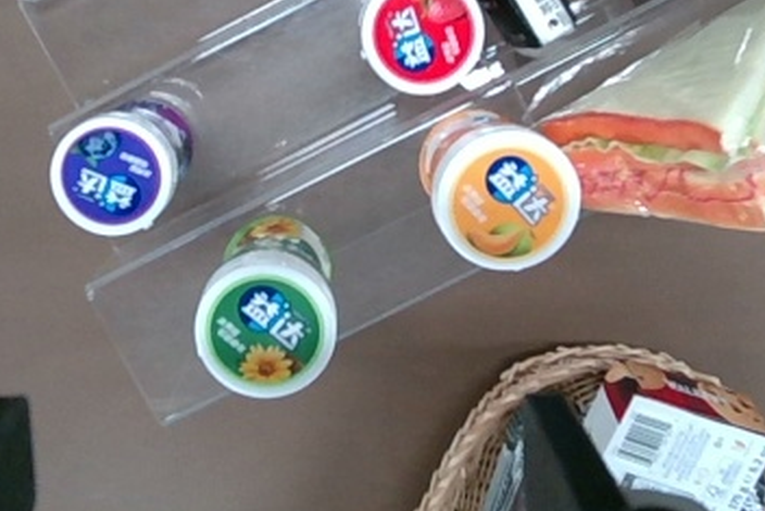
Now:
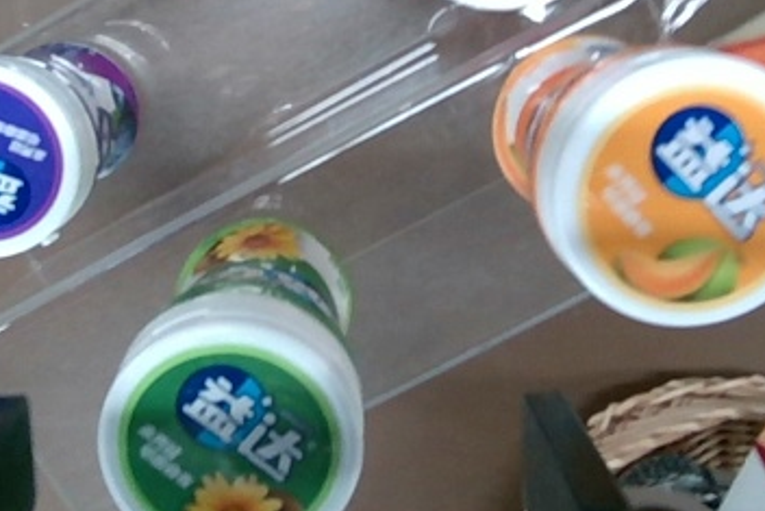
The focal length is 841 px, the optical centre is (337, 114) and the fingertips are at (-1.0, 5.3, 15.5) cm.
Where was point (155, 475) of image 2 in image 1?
[225, 345]
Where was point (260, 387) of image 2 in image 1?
[283, 297]
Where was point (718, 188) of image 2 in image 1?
[520, 198]
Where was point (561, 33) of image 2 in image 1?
[459, 108]
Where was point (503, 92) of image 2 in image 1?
[425, 142]
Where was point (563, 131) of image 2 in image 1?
[442, 167]
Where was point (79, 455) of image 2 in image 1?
[155, 364]
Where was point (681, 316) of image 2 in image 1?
[502, 265]
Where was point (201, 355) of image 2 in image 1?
[251, 280]
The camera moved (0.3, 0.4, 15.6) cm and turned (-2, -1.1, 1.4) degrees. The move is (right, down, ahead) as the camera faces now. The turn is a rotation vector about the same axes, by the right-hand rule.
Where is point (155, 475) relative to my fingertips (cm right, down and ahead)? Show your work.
Match in image 1: (225, 345)
Lens distortion: small
Corrected for the turn = (225, 345) rotated by (2, 1.1, -1.4) degrees = (248, 316)
Parallax in y = 316 - 475 = -159 px
Pixels from centre = 316 - 114 = 202 px
Depth = (focal length × move down - pixels from centre × move ahead) / parallax = (841 × 0.4 - 202 × 15.6) / (-159) = (336.4 - 3151.2) / (-159) = -2814.8 / (-159) = 17.7 cm
Right of the camera = (x - centre x) × depth / focal length = (155 - 337) × 17.7 / 841 = -3.8 cm
Down from the camera = (y - centre y) × depth / focal length = (475 - 114) × 17.7 / 841 = 7.6 cm
From the fingertips = (right, down, depth) - fingertips = (-3.8, 7.6, 17.7) - (-1.0, 5.3, 15.5) = (-2.8, 2.3, 2.2) cm
Between the fingers? no
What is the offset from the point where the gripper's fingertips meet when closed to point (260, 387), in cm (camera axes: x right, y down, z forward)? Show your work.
Match in image 1: (283, 297)
Lens distortion: small
Corrected for the turn = (283, 297) rotated by (2, 1.1, -1.4) degrees = (304, 267)
Parallax in y = 267 - 387 = -120 px
Pixels from centre = 267 - 114 = 153 px
Depth = (focal length × move down - pixels from centre × move ahead) / parallax = (841 × 0.4 - 153 × 15.6) / (-120) = (336.4 - 2386.8) / (-120) = -2050.4 / (-120) = 17.1 cm
Right of the camera = (x - centre x) × depth / focal length = (260 - 337) × 17.1 / 841 = -1.6 cm
Down from the camera = (y - centre y) × depth / focal length = (387 - 114) × 17.1 / 841 = 5.6 cm
From the fingertips = (right, down, depth) - fingertips = (-1.6, 5.6, 17.1) - (-1.0, 5.3, 15.5) = (-0.6, 0.3, 1.6) cm
Between the fingers? no
